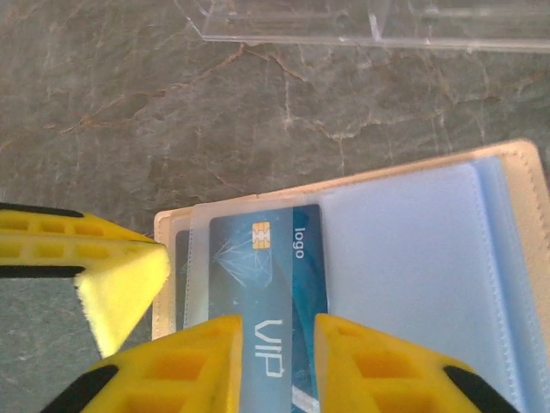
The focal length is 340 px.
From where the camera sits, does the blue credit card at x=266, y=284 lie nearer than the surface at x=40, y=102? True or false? True
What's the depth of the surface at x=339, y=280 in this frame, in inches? Maybe 4.9 in.
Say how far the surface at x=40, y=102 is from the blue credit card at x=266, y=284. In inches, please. My estimate is 9.3 in.
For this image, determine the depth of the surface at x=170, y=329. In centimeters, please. The surface at x=170, y=329 sits about 15.4 cm away.
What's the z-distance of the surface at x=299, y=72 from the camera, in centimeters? Maybe 15.4 cm.
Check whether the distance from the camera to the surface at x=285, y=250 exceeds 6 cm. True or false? True
